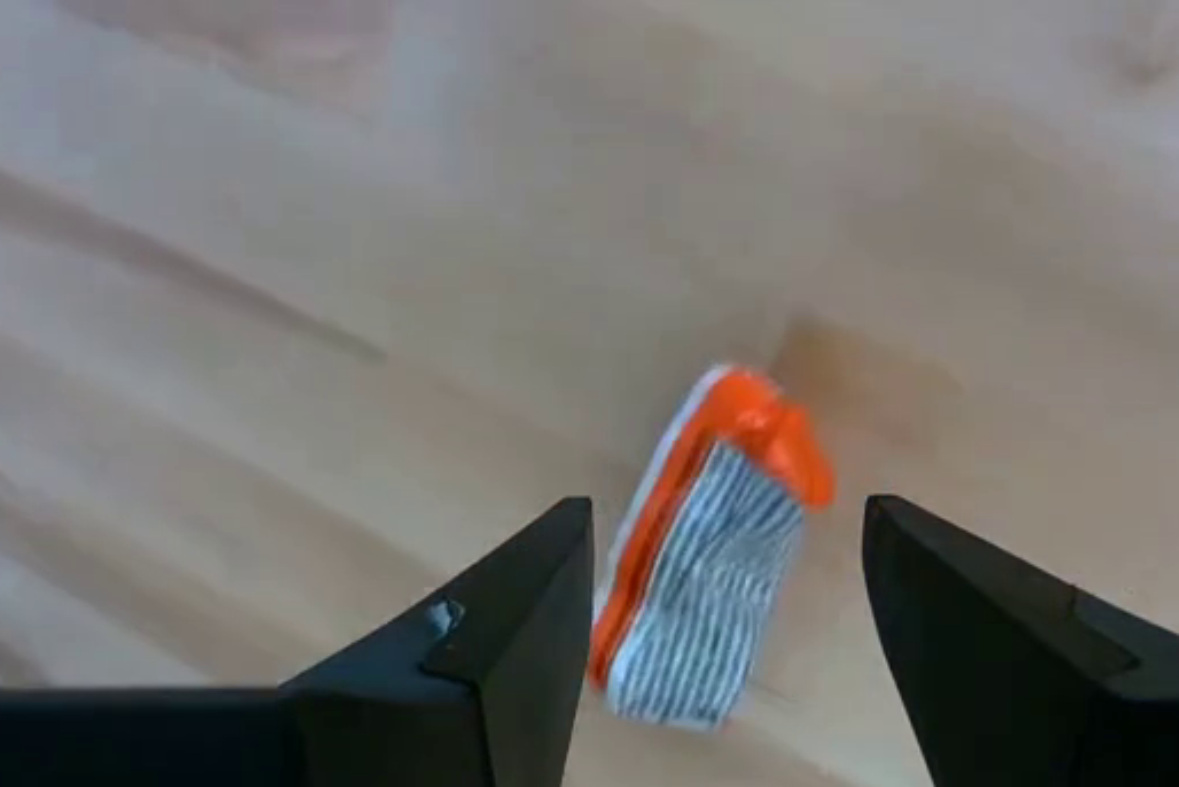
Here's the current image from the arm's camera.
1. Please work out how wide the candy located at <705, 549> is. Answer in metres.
0.032 metres
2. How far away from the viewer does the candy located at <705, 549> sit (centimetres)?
13.8 centimetres
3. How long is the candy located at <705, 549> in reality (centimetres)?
7.0 centimetres
